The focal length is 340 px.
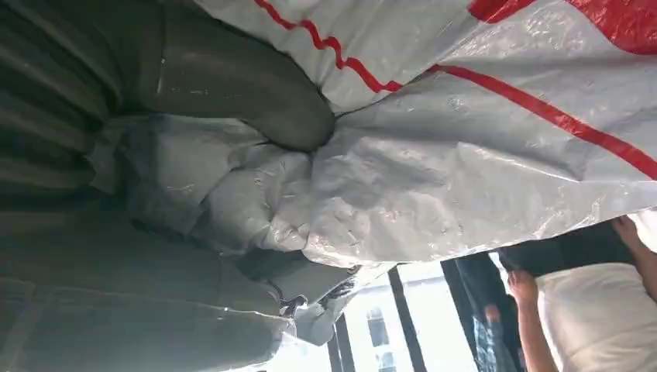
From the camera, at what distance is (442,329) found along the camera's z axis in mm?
1649

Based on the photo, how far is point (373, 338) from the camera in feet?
5.283

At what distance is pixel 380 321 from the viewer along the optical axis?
5.422ft

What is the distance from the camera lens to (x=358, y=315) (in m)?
1.677

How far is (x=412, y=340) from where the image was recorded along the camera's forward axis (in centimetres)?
153.7
